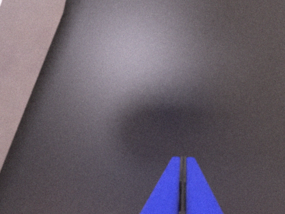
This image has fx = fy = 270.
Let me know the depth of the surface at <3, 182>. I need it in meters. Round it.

0.21

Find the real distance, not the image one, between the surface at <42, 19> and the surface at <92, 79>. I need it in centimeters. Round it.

5

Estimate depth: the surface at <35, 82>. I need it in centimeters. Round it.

18

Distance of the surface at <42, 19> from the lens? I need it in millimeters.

150

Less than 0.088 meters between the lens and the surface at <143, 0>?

no

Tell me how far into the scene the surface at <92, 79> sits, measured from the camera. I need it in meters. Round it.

0.18

